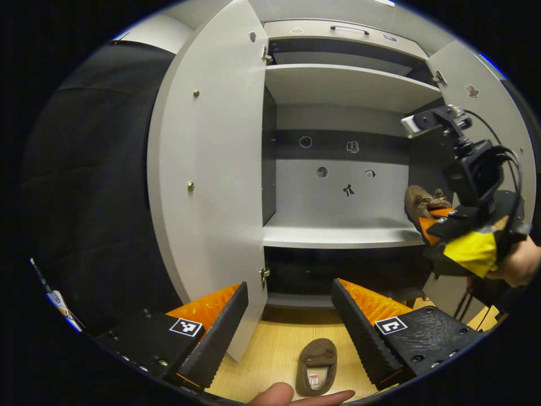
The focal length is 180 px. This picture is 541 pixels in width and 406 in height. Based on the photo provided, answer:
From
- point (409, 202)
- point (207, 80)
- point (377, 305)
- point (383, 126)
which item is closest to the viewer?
point (377, 305)

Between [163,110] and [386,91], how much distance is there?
56.3 cm

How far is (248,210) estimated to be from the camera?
291 millimetres

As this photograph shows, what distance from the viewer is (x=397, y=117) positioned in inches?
19.18

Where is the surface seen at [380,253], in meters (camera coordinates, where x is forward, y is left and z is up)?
(0.515, -0.376, -0.200)

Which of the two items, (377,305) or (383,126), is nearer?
(377,305)

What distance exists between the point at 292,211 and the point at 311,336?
465mm

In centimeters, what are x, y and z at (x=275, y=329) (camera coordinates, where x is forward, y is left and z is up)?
(37.9, -0.1, -38.9)

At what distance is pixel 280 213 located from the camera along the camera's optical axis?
601 millimetres

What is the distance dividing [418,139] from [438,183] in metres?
0.205

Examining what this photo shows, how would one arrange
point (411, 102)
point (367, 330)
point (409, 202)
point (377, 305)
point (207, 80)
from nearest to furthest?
point (367, 330) < point (377, 305) < point (207, 80) < point (409, 202) < point (411, 102)

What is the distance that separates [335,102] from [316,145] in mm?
196

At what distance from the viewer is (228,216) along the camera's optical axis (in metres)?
0.221

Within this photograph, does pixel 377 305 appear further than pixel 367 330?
Yes

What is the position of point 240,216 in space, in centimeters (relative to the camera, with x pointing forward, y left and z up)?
(25.9, 4.3, -2.2)

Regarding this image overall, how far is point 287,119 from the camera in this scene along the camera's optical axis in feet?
1.899

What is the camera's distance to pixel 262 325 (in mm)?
394

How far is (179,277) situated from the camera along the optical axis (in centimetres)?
12.4

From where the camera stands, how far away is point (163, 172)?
111mm

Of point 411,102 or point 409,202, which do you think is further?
point 411,102

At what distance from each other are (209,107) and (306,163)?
0.479 m

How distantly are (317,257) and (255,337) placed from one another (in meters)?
0.358

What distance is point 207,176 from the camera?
173 mm
